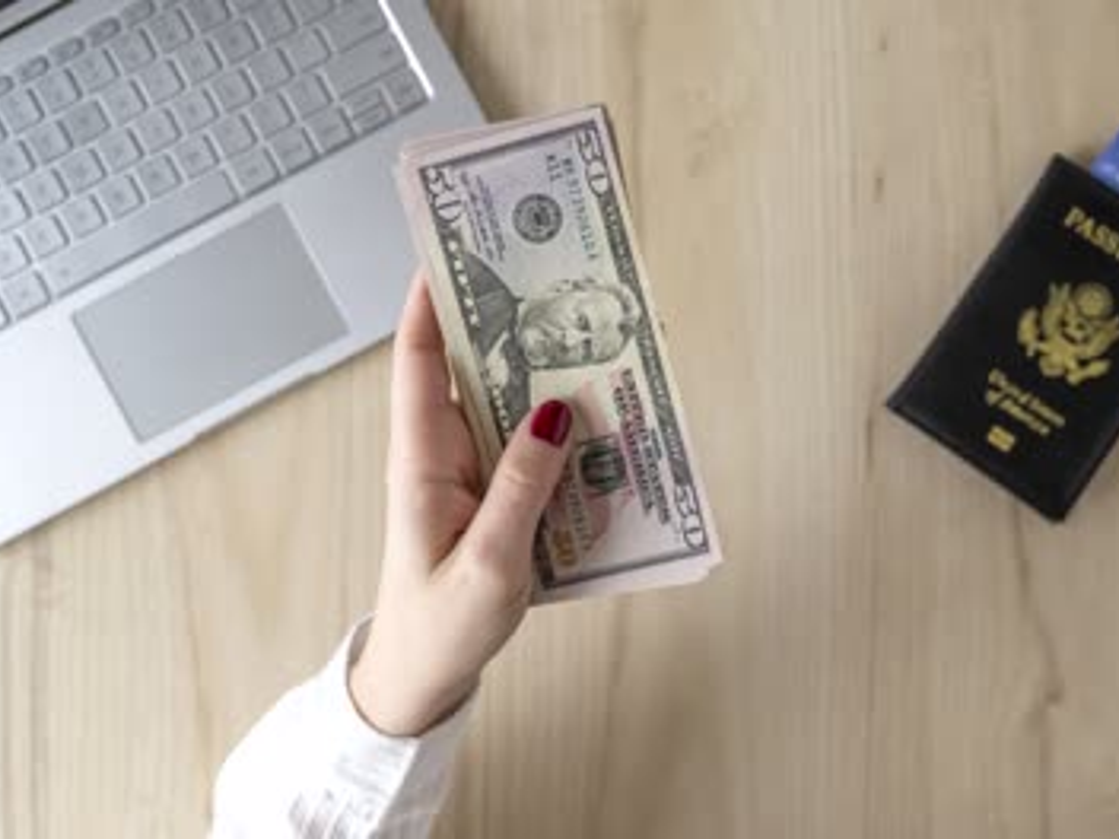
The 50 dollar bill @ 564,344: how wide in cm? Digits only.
7.8
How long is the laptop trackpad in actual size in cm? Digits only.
9.4
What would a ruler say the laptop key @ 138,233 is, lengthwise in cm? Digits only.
8.2
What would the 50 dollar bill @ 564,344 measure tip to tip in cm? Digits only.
18.1
